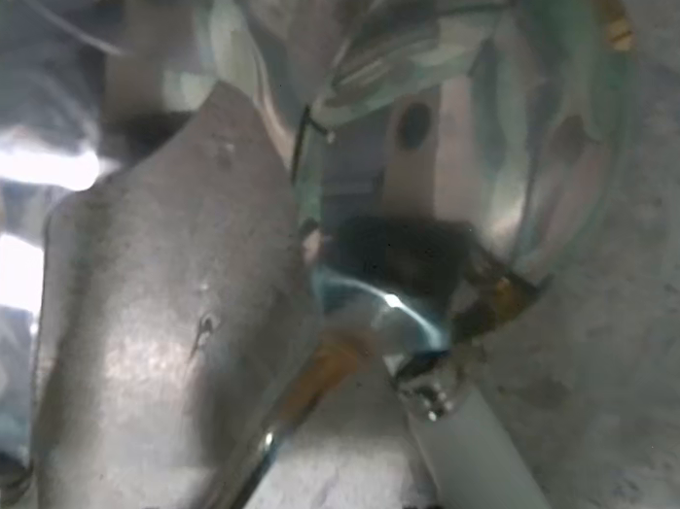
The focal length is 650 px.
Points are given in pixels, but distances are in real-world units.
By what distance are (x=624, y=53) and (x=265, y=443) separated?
0.229 feet

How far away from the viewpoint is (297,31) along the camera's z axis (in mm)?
80

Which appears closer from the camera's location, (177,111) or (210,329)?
(177,111)

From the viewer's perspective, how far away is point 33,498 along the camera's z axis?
10.6cm

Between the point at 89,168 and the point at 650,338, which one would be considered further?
the point at 650,338

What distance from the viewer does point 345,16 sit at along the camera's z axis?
7.9cm

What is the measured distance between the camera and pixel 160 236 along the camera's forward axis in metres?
0.092

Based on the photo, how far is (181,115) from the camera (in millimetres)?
71

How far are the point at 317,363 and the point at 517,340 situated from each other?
0.092 ft

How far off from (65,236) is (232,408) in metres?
0.035

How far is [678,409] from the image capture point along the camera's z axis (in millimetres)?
100

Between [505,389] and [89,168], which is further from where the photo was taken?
[505,389]

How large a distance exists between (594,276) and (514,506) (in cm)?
3.2

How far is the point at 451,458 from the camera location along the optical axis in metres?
0.096

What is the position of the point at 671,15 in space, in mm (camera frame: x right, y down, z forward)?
(39, -27, 79)

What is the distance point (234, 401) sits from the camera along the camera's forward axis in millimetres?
102

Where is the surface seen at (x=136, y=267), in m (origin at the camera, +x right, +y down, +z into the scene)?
(-0.030, 0.001, 0.094)

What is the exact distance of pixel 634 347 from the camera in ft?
0.316

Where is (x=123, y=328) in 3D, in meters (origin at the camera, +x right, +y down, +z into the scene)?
(-0.033, 0.010, 0.098)

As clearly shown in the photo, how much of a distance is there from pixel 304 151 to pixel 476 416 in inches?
1.75

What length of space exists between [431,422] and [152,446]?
0.045 m
